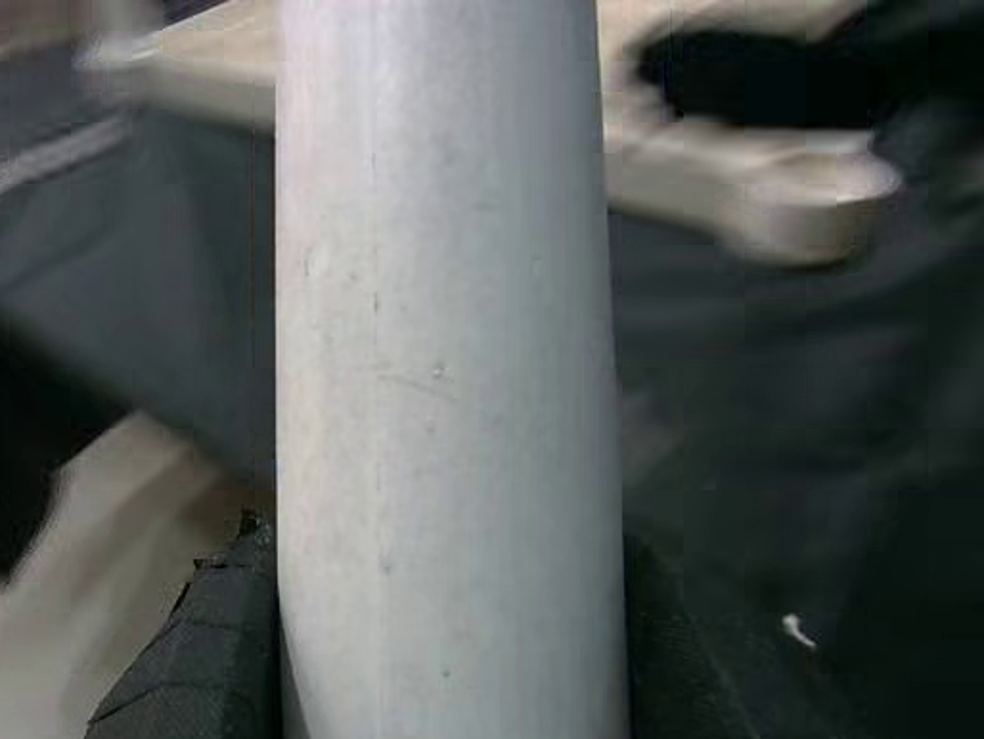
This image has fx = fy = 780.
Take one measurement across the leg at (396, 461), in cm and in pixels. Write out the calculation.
Real size ≈ 3.5 cm
Endpoints: (277, 466), (618, 453)
Apparent size = √((618 - 277)² + (466 - 453)²) = 341 px
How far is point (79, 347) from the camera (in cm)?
40.8
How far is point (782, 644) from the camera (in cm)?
6.9
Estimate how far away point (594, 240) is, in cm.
8.2
